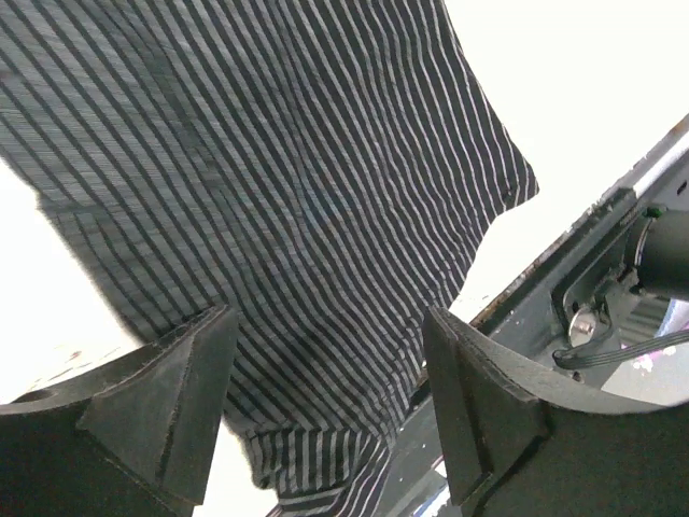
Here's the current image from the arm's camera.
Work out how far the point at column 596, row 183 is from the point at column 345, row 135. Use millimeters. The distance is about 199 mm.
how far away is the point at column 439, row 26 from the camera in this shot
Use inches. 7 in, roughly.
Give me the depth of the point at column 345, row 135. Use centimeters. The depth is 17 cm.
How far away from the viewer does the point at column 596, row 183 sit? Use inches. 11 in from the camera.
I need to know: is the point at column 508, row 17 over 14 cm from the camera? Yes
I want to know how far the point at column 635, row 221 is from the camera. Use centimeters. 30 cm, roughly.
